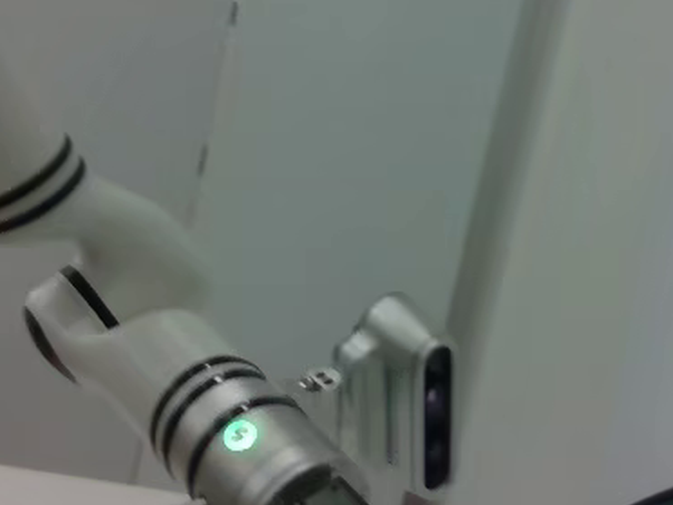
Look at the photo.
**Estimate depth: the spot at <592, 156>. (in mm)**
1070 millimeters

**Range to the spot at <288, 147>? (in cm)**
146.4 centimeters

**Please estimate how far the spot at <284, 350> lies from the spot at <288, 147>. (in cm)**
27.6 centimeters

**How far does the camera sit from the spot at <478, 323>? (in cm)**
129.0 centimeters

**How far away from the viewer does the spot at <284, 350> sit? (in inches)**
59.1 inches

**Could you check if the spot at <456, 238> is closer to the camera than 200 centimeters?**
yes

